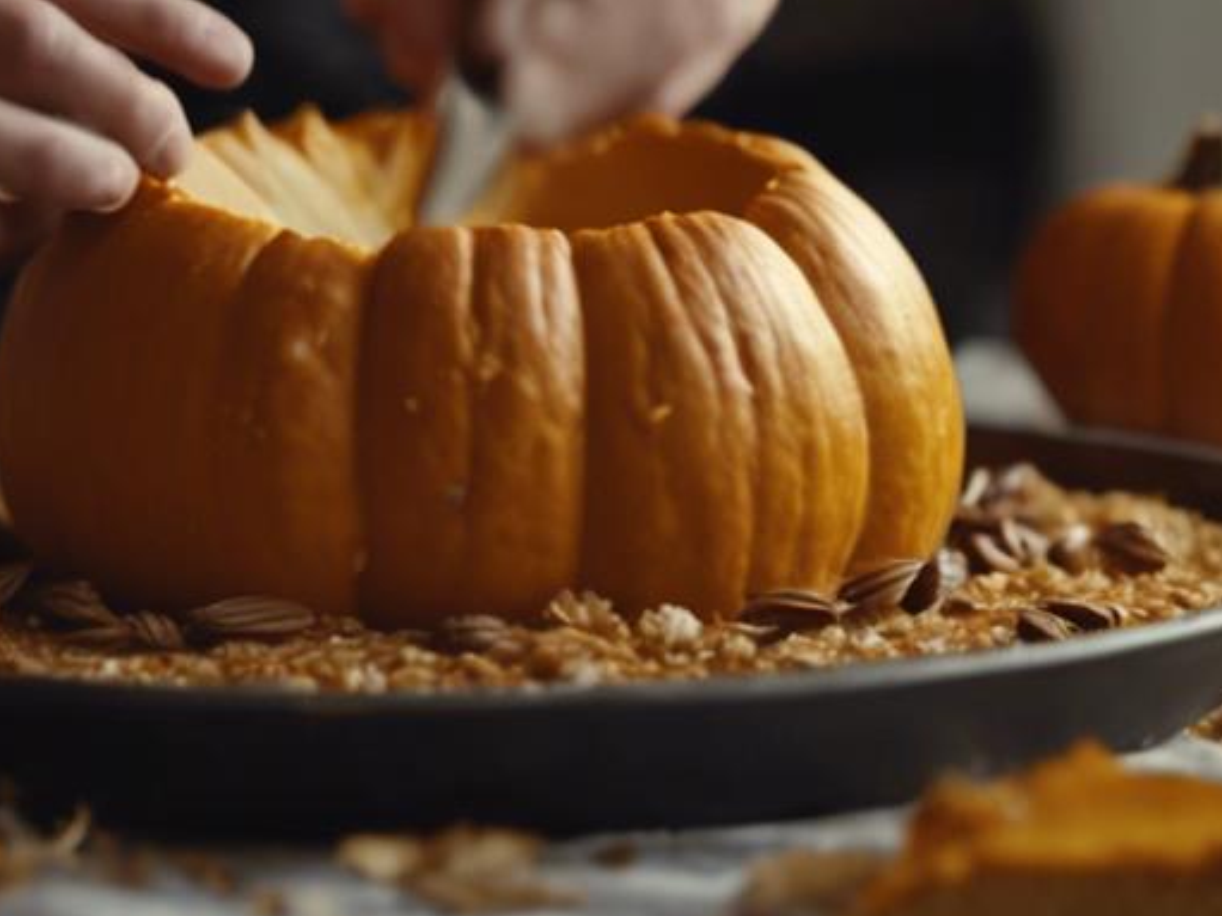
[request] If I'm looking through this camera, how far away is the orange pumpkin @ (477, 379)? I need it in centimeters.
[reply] 79
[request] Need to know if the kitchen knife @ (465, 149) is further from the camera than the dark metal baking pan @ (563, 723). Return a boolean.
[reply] True
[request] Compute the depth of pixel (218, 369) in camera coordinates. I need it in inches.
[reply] 32
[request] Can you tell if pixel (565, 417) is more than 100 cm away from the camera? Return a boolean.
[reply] False
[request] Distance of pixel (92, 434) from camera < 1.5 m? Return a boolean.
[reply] True
